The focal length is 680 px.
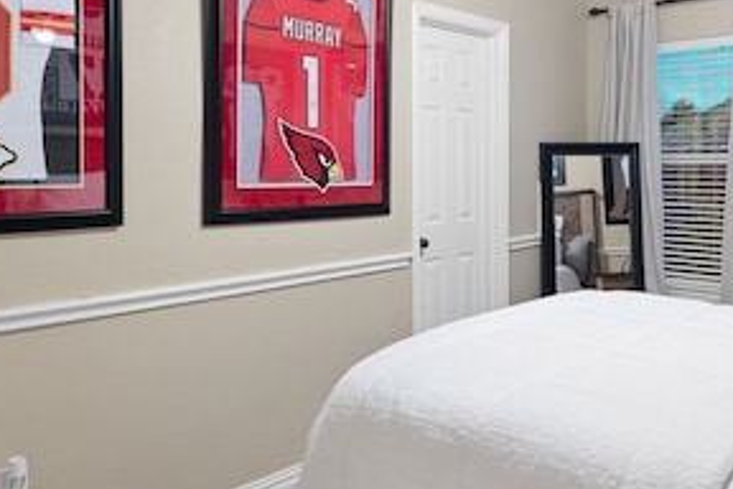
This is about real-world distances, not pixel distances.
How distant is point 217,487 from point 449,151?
72.6 inches

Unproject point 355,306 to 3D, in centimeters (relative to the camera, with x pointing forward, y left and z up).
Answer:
(312, 2, -26)

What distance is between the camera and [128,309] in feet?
8.07

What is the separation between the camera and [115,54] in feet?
7.68

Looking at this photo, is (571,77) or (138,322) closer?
(138,322)

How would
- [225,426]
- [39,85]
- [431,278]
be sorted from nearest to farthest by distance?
[39,85]
[225,426]
[431,278]

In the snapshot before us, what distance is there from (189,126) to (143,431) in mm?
1045

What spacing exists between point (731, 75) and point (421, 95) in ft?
6.10

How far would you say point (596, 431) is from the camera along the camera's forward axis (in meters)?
1.34

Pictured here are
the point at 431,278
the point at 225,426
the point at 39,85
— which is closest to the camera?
the point at 39,85

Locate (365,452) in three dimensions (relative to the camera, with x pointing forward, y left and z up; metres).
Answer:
(1.66, -0.02, -0.47)

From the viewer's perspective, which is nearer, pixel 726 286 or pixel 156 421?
pixel 156 421

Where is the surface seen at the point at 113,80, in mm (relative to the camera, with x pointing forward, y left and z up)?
(2342, 786, 542)

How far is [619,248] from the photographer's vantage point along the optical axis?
3870 mm

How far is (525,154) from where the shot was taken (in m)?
3.85

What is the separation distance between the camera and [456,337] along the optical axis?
2.02m

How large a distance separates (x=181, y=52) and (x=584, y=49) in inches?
107

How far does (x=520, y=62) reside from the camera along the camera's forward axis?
376cm

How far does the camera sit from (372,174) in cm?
311

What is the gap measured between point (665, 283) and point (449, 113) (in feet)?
5.64

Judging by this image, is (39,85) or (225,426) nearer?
(39,85)

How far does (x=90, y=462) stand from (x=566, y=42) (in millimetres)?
3289

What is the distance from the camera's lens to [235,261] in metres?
2.72
